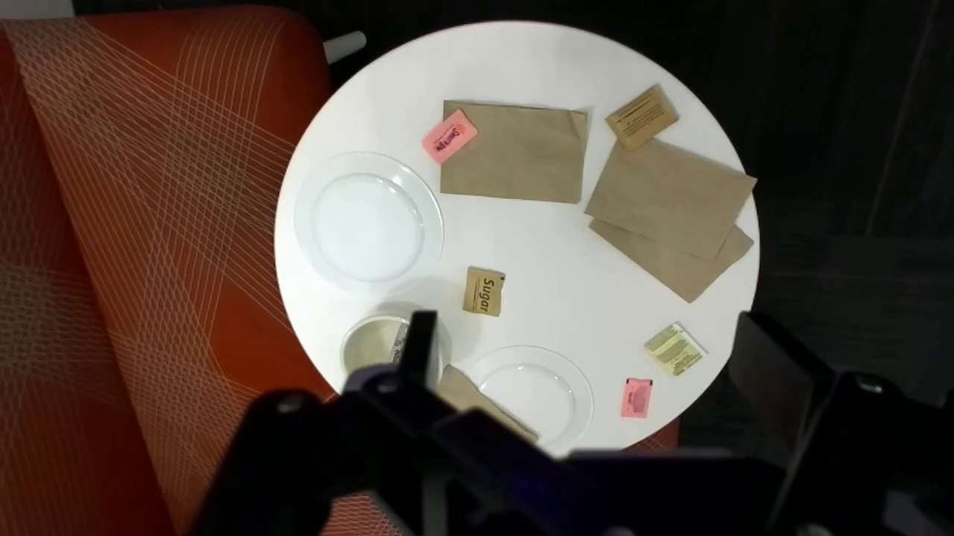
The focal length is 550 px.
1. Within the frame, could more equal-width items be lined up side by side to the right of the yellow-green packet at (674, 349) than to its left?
no
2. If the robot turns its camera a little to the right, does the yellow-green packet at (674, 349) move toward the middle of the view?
yes
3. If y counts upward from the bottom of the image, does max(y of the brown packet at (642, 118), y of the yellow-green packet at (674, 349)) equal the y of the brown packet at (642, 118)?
yes
